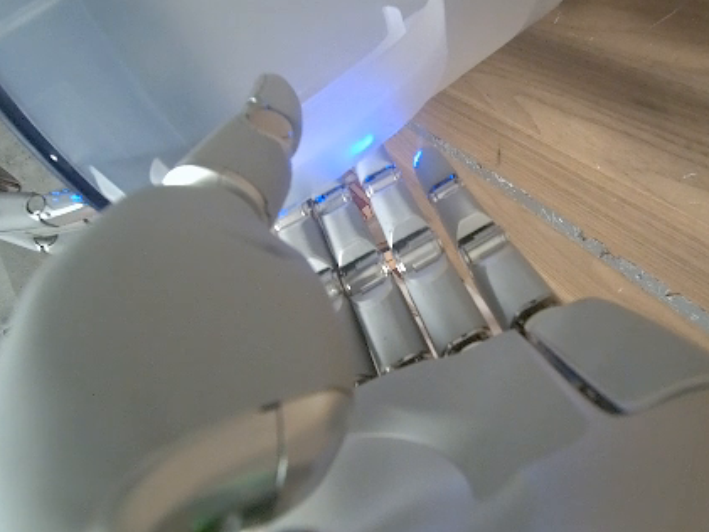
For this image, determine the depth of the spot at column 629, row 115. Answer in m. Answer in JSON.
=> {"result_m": 0.235}
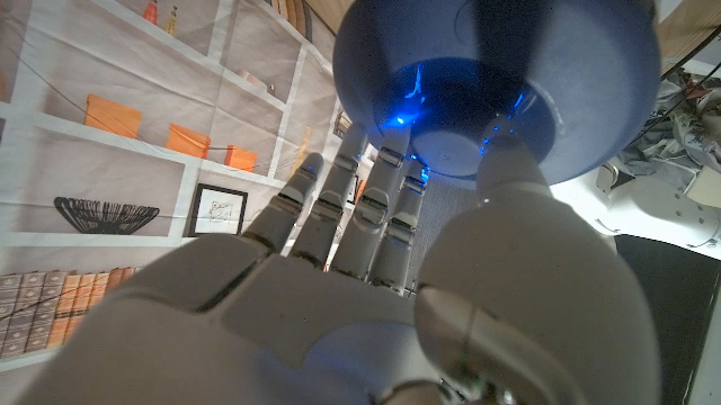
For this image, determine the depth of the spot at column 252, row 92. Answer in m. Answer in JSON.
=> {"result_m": 0.512}
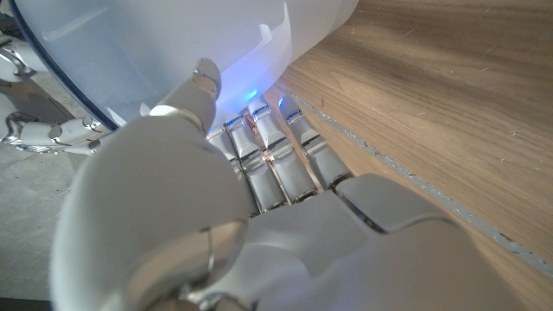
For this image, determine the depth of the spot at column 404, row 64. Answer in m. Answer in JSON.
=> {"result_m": 0.225}
